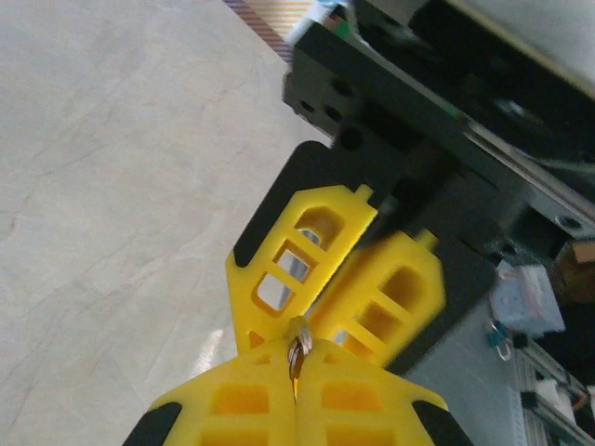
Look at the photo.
the depth at the key located at (x=299, y=344)? Measure in m. Answer in a sentence.
The z-distance from the camera to the key located at (x=299, y=344) is 0.09 meters.
In terms of distance to the camera, which is greater: the surface at (x=114, y=25) or the surface at (x=277, y=361)? Answer in a sentence.
Between the surface at (x=114, y=25) and the surface at (x=277, y=361), the one lying at greater depth is the surface at (x=114, y=25).
From where the camera sits, does the surface at (x=65, y=63) lie nearer than the surface at (x=463, y=293)? Write 1 for yes and 0 for no.
0
Which is the far one, the surface at (x=383, y=274) or the surface at (x=96, y=238)? Answer in a sentence.
In terms of distance to the camera, between the surface at (x=383, y=274) and the surface at (x=96, y=238) the larger belongs to the surface at (x=96, y=238).
Compute the depth of the surface at (x=138, y=337) in camera coordinates. Measure in m. Answer in a sentence.
Looking through the camera, the surface at (x=138, y=337) is about 0.29 meters away.
